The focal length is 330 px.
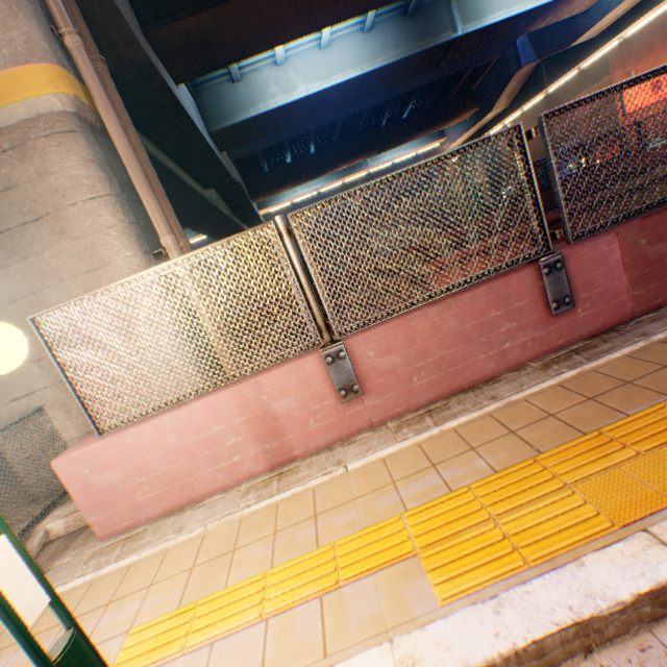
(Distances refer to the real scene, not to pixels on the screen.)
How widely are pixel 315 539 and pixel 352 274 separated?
1216 centimetres

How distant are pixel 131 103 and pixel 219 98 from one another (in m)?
5.54

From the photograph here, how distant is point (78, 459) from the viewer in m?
3.22

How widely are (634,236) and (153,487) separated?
5486 mm

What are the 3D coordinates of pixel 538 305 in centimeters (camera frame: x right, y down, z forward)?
(210, -28, 342)

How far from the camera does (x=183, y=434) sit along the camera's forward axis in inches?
129

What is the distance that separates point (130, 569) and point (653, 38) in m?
35.3

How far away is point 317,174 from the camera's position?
2444 cm

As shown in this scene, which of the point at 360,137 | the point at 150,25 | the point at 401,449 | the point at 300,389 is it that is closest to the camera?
the point at 401,449

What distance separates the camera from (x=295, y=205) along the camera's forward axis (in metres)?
44.7

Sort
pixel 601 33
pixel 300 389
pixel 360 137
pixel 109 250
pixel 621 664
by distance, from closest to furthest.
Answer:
1. pixel 621 664
2. pixel 300 389
3. pixel 109 250
4. pixel 601 33
5. pixel 360 137

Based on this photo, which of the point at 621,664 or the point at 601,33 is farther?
the point at 601,33

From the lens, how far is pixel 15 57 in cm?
380

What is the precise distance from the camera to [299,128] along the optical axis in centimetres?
2002

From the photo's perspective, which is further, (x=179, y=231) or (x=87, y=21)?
(x=87, y=21)

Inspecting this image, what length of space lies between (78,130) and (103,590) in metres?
5.01

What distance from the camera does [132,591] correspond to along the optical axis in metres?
2.61

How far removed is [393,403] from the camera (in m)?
3.45

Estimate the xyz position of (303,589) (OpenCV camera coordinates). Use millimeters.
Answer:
(-184, 1581, 2061)

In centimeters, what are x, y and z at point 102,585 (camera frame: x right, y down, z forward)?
(-195, 213, 282)

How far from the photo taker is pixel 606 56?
827 inches

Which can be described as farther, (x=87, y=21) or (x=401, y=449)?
(x=87, y=21)

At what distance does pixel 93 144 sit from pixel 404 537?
5.58 m
